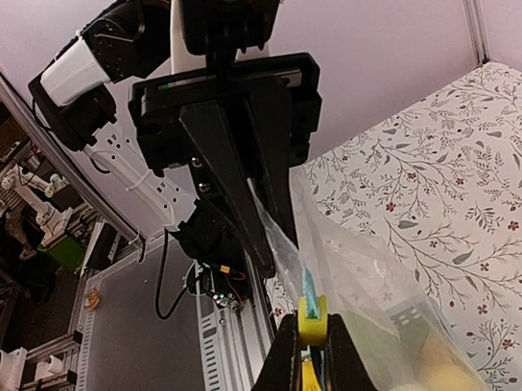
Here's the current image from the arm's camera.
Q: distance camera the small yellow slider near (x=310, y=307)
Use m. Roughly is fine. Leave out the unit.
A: 0.09
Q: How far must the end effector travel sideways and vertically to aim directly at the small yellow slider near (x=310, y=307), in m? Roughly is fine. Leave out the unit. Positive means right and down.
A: (0.00, -0.01)
